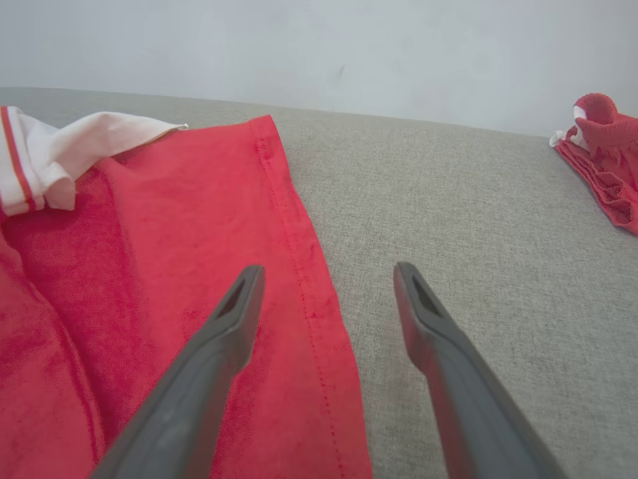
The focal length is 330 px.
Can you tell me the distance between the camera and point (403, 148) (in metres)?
0.28

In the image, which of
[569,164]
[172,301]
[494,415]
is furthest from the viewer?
[569,164]

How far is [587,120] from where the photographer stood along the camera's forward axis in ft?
0.77

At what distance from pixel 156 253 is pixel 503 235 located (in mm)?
191

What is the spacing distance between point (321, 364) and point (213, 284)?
61mm

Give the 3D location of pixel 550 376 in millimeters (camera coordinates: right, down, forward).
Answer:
(98, 58, 130)

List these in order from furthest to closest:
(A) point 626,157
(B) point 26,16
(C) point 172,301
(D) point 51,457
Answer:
(B) point 26,16, (A) point 626,157, (C) point 172,301, (D) point 51,457

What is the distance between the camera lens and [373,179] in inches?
9.14

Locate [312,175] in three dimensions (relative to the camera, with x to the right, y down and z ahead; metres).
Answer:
(-0.004, -0.046, 0.236)

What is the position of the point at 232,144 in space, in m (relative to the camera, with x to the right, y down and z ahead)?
(-0.058, -0.065, 0.226)

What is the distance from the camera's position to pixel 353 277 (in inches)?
6.61

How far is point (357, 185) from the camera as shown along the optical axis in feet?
0.74

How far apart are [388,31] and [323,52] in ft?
0.31

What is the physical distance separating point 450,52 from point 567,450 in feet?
1.49

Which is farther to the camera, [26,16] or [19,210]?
[26,16]

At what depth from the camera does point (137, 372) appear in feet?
0.42

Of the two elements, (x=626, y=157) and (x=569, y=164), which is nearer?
(x=626, y=157)

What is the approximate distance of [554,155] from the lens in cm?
27.8

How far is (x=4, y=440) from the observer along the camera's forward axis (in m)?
0.10

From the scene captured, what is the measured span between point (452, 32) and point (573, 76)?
6.62 inches

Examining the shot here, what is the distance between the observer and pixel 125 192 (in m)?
0.18

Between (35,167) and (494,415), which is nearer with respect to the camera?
(494,415)

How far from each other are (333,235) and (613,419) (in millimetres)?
149
